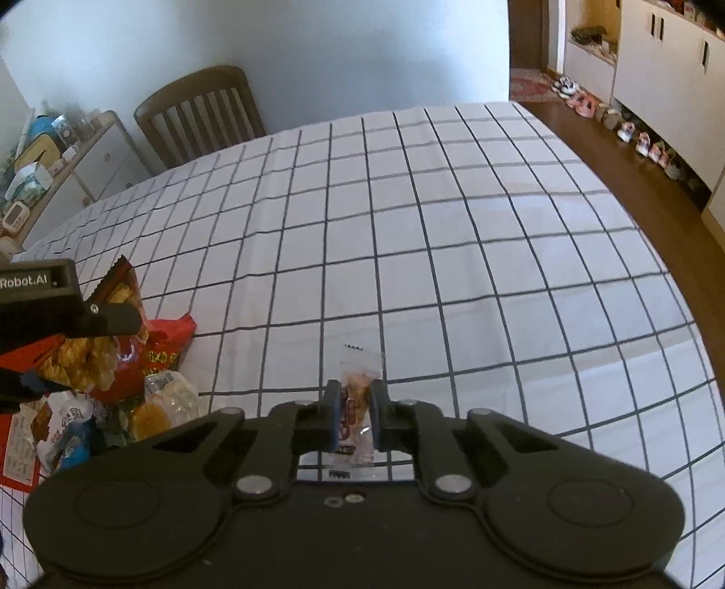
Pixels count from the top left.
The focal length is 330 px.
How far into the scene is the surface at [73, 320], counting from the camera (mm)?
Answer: The estimated depth of the surface at [73, 320] from the camera is 118 millimetres.
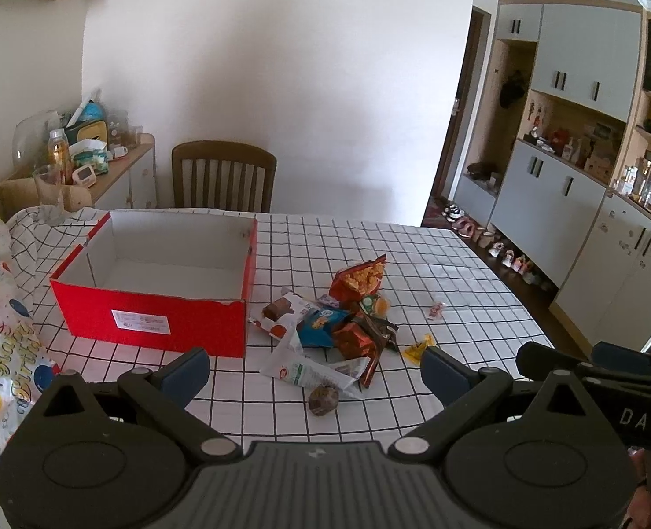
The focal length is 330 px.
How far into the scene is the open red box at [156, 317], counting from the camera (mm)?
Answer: The estimated depth of the open red box at [156, 317] from the camera is 362 millimetres.
